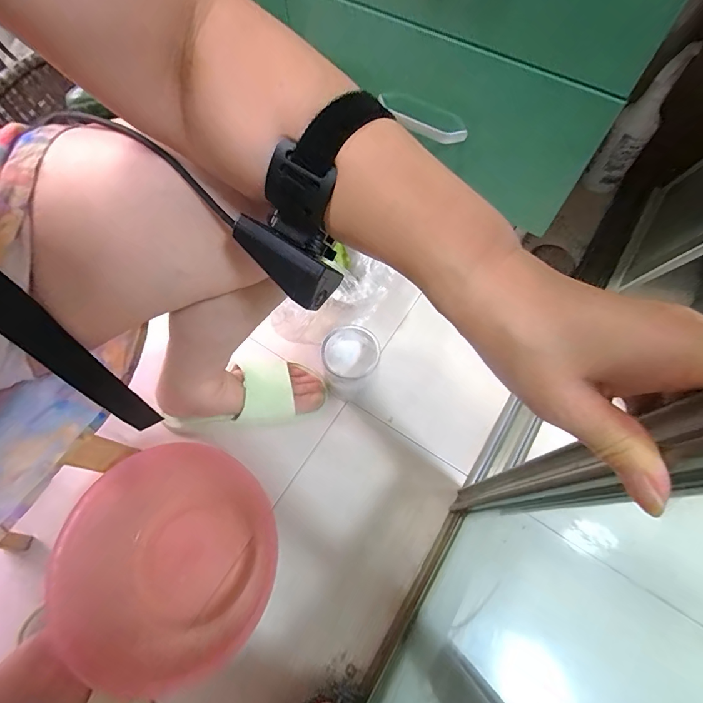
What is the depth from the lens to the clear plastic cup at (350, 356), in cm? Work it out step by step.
Edges: (321, 353), (380, 353)
Physical size across the view ≈ 8.9 cm
Size in pixels = 380 − 321 = 59 px
Focal length ≈ 400 px
Distance = focal length × physical size ÷ size in pixels = 400 × 8.9 ÷ 59 = 60.3 cm
